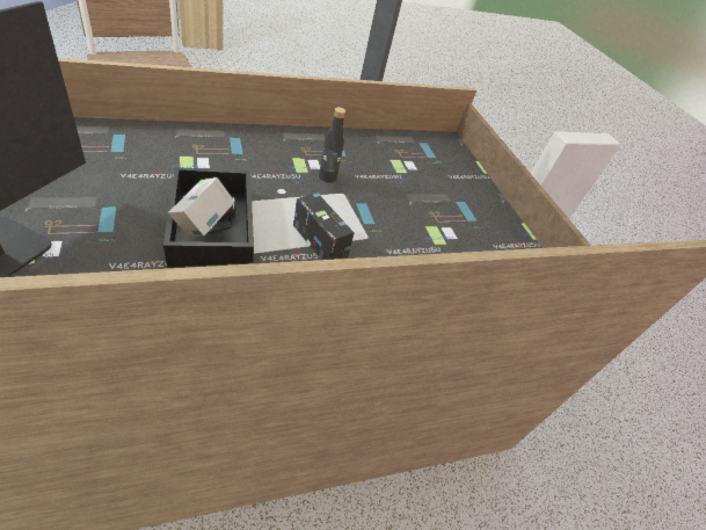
Prompt: Depth-wise, the bottle near (333, 149) or the box near (202, 208): which comes first?
Response: the box

Prompt: What's the camera depth reading for the spot at (211, 215) (meters)?
Response: 1.08 metres

Prompt: Determine the additional camera distance of the spot at (531, 512) over the spot at (49, 35). Report lengths in meters.
Response: 0.60 metres

Prompt: From the camera, how far is the spot at (33, 201) (meters)?
Response: 1.12 metres

Prompt: What's the length of the vector from the bottle near (333, 149) to the box near (202, 208) (meters)?
Response: 0.45 metres

